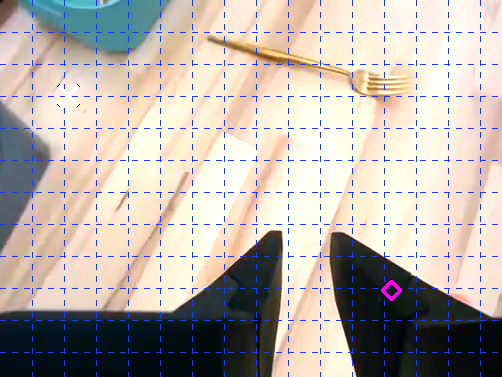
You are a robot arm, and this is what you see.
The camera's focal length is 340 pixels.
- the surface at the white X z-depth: 0.338 meters
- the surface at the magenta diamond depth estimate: 0.065 meters
